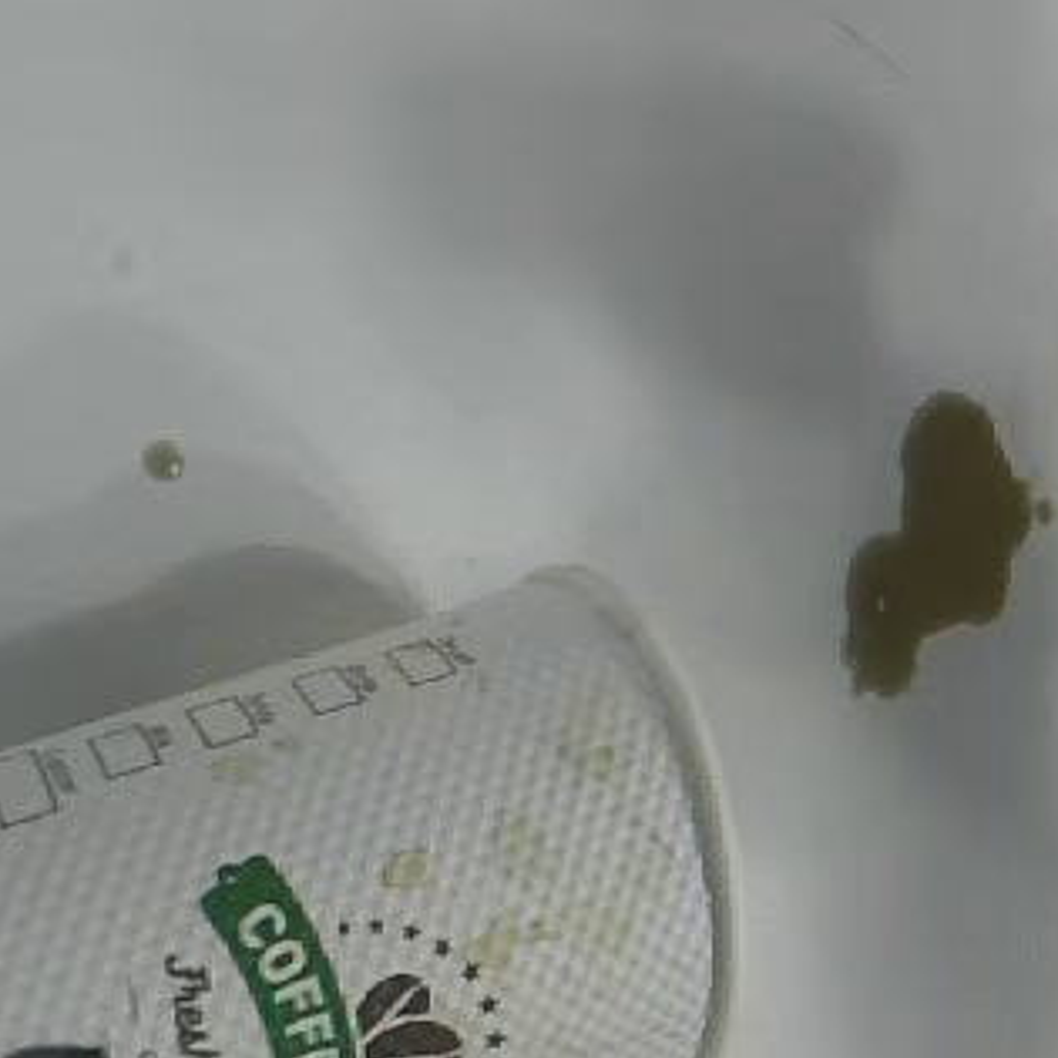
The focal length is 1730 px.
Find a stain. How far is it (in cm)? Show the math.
Position in the image: (928, 579)
Edge pixels: (882, 693), (993, 426)
Apparent span = √((993 − 882)² + (693 − 426)²) = 289 px
Actual span ≈ 6.6 cm
Depth = focal length × actual span ÷ apparent span = 1730 × 6.6 ÷ 289 = 39.5 cm
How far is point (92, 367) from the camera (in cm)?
27.4
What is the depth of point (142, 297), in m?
0.277
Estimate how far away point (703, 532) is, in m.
0.346
